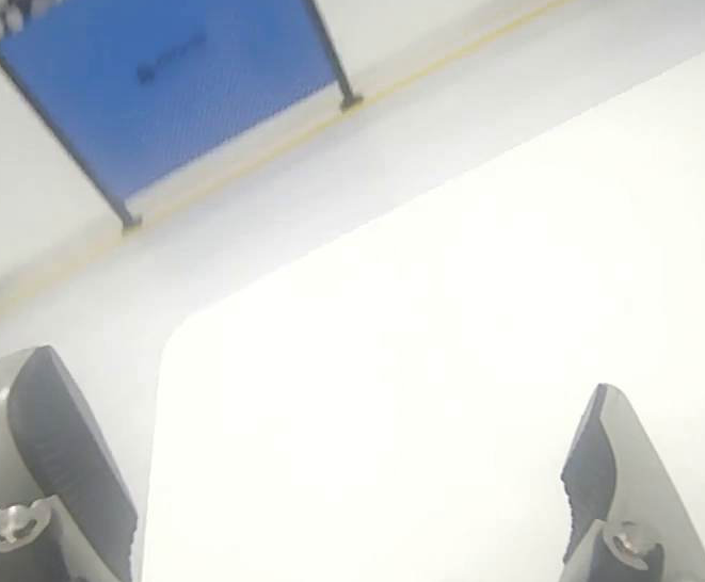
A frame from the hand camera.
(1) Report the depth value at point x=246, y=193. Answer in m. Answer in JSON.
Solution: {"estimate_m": 2.47}
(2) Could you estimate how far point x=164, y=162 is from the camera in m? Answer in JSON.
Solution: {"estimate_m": 2.55}
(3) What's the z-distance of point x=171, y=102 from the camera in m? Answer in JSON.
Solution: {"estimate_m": 2.44}
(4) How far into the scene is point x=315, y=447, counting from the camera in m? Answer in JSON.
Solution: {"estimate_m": 0.33}
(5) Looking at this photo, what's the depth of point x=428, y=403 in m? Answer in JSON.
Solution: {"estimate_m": 0.33}
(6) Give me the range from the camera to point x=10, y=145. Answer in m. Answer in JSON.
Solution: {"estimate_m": 2.50}
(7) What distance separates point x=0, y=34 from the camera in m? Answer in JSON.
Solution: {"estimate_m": 2.21}
